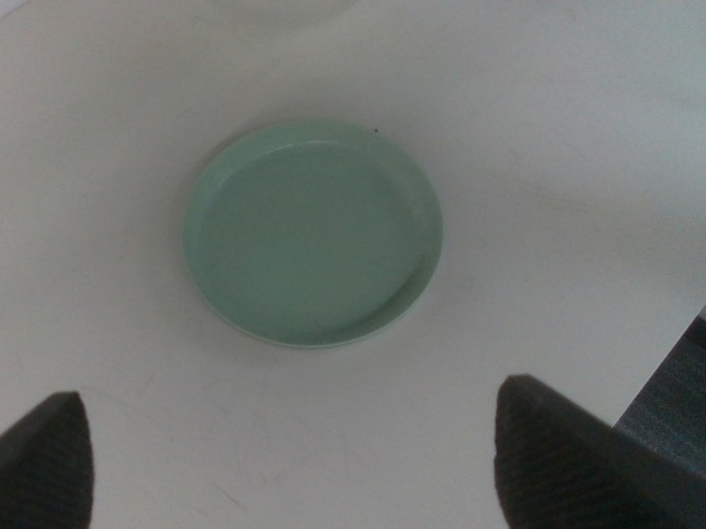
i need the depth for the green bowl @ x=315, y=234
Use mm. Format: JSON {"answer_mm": 506}
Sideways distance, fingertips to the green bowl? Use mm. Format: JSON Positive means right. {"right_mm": 26}
